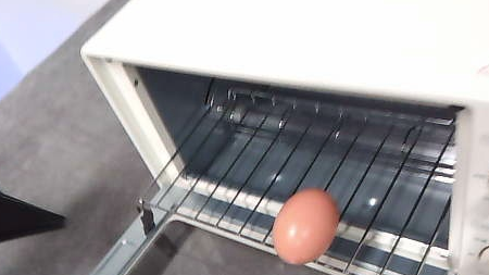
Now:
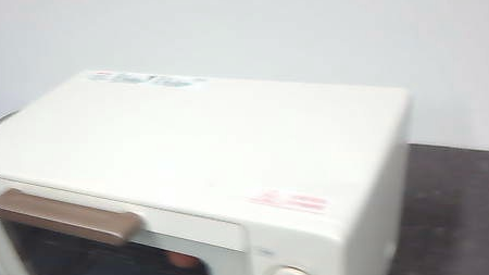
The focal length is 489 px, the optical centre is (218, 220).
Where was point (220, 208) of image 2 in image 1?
[437, 86]
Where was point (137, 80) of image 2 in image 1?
out of view
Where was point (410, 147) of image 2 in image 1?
out of view
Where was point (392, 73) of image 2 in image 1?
out of view
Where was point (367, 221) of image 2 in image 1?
out of view
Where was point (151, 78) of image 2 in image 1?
out of view
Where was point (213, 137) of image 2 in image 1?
out of view
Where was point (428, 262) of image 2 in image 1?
out of view
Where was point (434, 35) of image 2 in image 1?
out of view
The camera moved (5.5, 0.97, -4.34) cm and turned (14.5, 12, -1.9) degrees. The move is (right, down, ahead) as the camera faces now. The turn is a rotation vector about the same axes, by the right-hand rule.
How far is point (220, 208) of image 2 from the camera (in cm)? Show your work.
Same point in image 1: (437, 86)
Lens distortion: small
With the camera's turn undone = (437, 86) rotated by (-14.5, -12, 1.9) degrees = (320, 223)
Shift in x = 320 − 220 = 100 px
Pixels from centre = 320 − 218 = 102 px
Depth = (focal length × move right − pixels from centre × move ahead) / shift = (489 × 5.5 − 102 × (-4.34)) / 100 = (2689.5 − (-442.68)) / 100 = 3132.18 / 100 = 31.3 cm
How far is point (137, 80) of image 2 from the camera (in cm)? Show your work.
Same point in image 1: out of view, so can't triangulate
Depth ≈ 51.3 cm
